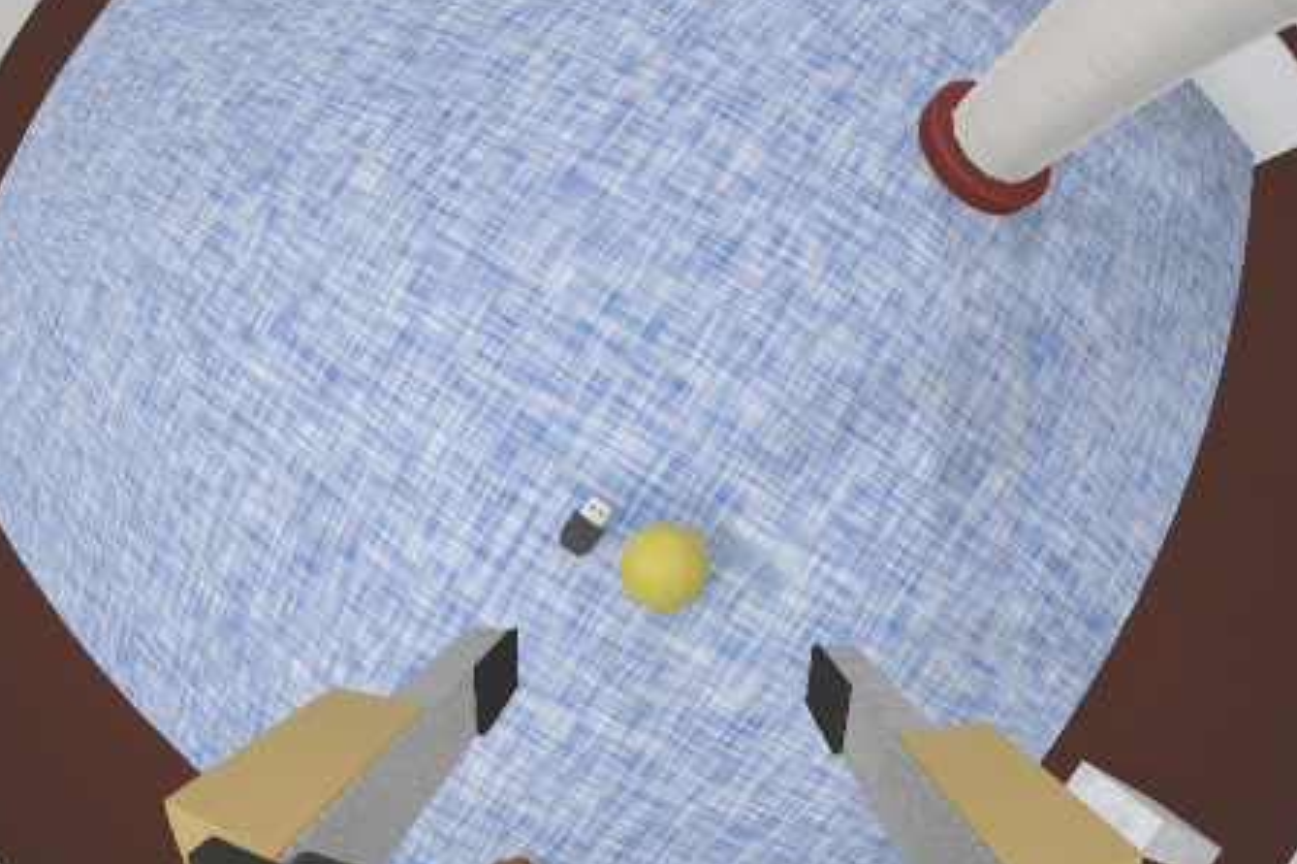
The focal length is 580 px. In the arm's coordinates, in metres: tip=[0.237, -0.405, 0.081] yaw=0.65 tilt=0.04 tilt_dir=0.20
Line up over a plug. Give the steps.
Plug: pixel (585, 528)
Spot straight below the gripper: (658, 575)
Gap right in the image ≈ -0.036 m
Gap up in the image ≈ 0.014 m
Image right, in the arm's axes = (cos(yaw), sin(yaw)) = (cos(0.65), sin(0.65)) = (0.796, 0.605)
Image up, in the arm's axes = (-sin(yaw), cos(yaw)) = (-0.605, 0.796)
Move = gap right * image right + gap up * image up = -0.036 * (0.796, 0.605) + 0.014 * (-0.605, 0.796) = (-0.037, -0.011) m
Goal = tip + move = (0.237, -0.405) + (-0.037, -0.011) = (0.200, -0.416) m
Length of the move = sqrt((-0.037)^2 + (-0.011)^2) = 0.039 m
Lined up already (within 0.02 m)? 0.039 >= 0.02, so no
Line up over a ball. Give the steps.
Ball: pixel (664, 565)
Spot straight below the gripper: (658, 575)
Gap right in the image ≈ 0.002 m
Gap up in the image ≈ 0.005 m
Image right, in the arm's axes = (cos(yaw), sin(yaw)) = (cos(0.65), sin(0.65)) = (0.796, 0.605)
Image up, in the arm's axes = (-sin(yaw), cos(yaw)) = (-0.605, 0.796)
Move = gap right * image right + gap up * image up = 0.002 * (0.796, 0.605) + 0.005 * (-0.605, 0.796) = (-0.001, 0.005) m
Goal = tip + move = (0.237, -0.405) + (-0.001, 0.005) = (0.236, -0.400) m
Length of the move = sqrt((-0.001)^2 + 0.005^2) = 0.005 m
Lined up already (within 0.02 m)? 0.005 < 0.02, so yes
